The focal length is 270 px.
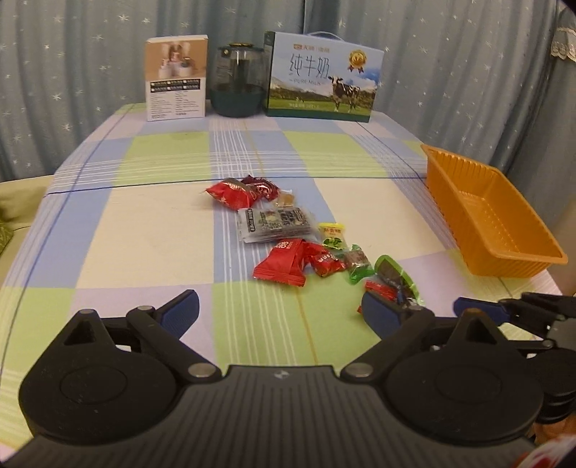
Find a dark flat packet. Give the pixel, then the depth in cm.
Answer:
[275, 223], 27.9 cm

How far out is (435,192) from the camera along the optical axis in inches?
15.48

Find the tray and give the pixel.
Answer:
(493,223)

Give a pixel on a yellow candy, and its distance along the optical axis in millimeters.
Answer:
(332, 230), 299 millimeters

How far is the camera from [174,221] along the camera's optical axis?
0.963 feet

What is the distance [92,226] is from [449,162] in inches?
22.59

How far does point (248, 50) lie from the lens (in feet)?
1.53

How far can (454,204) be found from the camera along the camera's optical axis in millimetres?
320

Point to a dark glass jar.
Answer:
[236,84]

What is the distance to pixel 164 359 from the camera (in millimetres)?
63

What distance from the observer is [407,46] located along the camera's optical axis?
2.229ft

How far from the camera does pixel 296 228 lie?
0.28m

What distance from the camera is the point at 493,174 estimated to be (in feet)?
1.35

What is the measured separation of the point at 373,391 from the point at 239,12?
2.865ft

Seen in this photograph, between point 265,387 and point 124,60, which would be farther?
point 124,60

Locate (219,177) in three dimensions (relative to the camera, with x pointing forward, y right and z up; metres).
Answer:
(0.367, -0.087, 0.071)

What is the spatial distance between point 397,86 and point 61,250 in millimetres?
1008

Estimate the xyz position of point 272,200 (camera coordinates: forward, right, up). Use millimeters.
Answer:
(341, -10, 35)

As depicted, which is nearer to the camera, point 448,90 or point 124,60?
point 124,60

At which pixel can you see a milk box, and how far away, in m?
[322, 77], 0.542 m

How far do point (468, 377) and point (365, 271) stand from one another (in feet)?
0.72

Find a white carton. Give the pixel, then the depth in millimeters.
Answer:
(176,79), 471 millimeters

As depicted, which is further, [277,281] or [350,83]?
[350,83]
